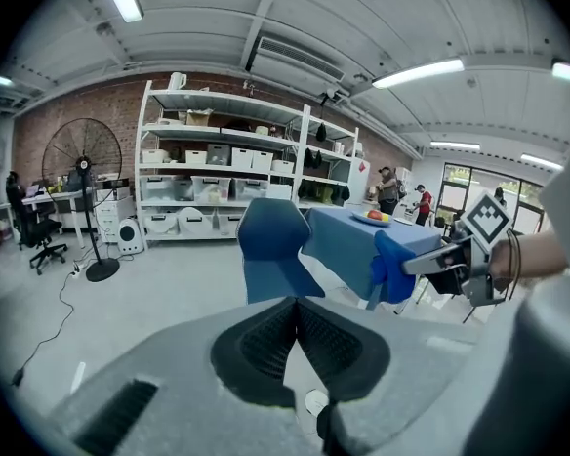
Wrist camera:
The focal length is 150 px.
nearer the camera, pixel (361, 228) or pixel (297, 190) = pixel (361, 228)
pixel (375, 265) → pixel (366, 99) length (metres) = 3.781
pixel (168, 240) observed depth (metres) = 1.750
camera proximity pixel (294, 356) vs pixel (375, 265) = pixel (375, 265)
